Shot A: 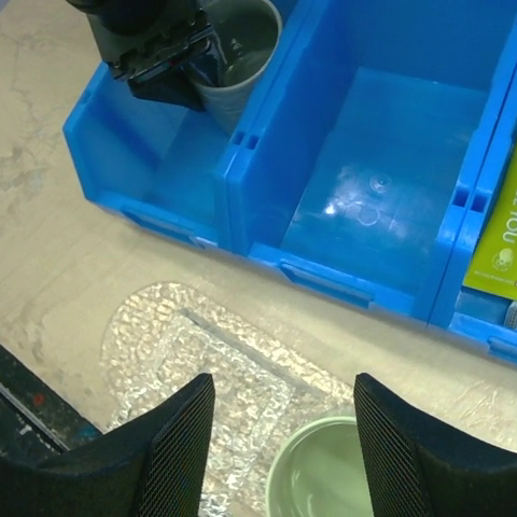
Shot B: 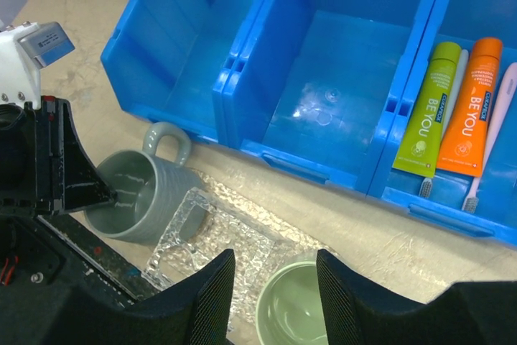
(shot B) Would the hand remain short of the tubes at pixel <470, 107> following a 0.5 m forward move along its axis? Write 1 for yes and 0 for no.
0
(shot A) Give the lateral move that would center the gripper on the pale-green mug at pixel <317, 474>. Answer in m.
right: 0.021 m
